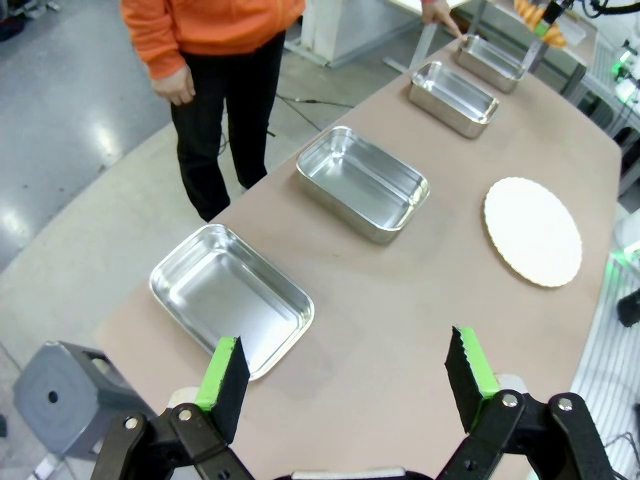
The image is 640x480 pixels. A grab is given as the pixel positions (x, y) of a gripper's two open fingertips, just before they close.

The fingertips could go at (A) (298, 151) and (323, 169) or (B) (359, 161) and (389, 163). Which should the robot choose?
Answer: A

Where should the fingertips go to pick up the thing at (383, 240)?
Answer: [[394, 205], [425, 225]]

